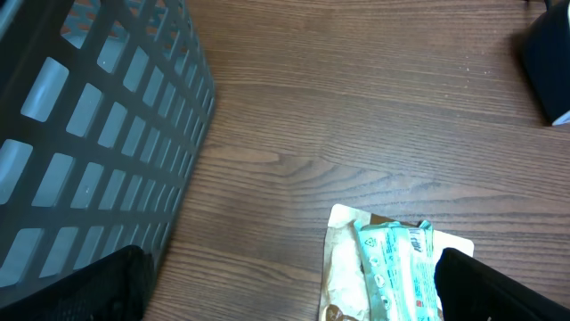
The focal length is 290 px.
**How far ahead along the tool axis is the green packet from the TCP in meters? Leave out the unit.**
0.148

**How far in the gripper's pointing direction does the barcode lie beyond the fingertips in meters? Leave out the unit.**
0.155

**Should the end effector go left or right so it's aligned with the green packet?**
right

